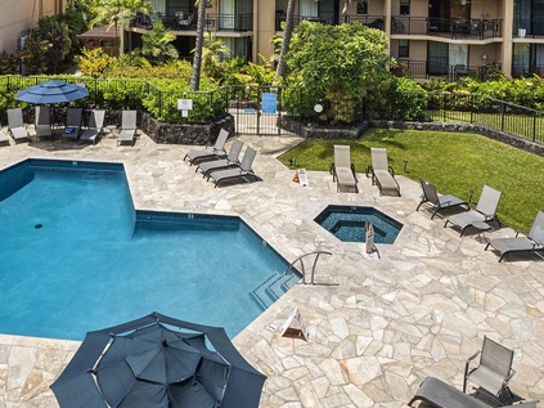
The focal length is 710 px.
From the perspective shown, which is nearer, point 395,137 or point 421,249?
point 421,249

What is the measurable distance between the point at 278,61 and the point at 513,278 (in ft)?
64.8

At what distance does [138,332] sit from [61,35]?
33.7 metres

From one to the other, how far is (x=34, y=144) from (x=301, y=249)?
1418 centimetres

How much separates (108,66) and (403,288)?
24.2 metres

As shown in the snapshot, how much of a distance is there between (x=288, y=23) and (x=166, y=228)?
14.8m

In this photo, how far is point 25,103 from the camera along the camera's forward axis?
30.2m

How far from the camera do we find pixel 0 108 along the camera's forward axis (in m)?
29.6

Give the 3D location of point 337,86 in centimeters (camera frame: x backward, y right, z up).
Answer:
(-2854, 259, 466)

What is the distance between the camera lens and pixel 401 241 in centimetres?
1917

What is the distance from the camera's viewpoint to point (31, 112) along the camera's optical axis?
30.1 metres

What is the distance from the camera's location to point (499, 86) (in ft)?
117

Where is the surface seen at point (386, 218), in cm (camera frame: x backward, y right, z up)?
(-2109, 336, -43)

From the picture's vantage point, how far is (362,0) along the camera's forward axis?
38599mm

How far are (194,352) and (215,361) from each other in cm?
32

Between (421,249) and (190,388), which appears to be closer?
(190,388)

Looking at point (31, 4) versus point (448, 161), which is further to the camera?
point (31, 4)

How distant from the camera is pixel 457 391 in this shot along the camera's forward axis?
38.2 ft

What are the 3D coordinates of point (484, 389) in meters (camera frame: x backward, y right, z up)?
(-11.89, 3.52, -3.09)

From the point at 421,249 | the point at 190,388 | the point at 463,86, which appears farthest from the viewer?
the point at 463,86

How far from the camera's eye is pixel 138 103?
3028 cm

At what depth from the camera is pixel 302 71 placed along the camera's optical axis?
2810 centimetres

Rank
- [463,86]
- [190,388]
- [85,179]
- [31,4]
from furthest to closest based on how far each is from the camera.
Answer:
[31,4]
[463,86]
[85,179]
[190,388]
